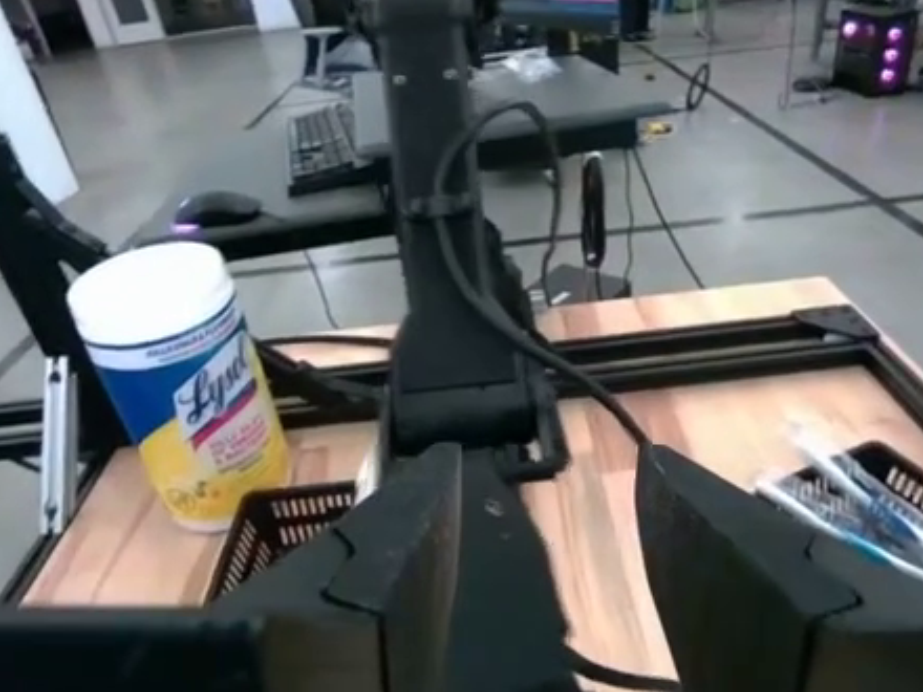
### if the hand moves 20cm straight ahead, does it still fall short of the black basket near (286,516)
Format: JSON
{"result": true}

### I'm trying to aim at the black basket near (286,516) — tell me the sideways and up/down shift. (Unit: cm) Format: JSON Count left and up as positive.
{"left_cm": 16.1, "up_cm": -23.8}

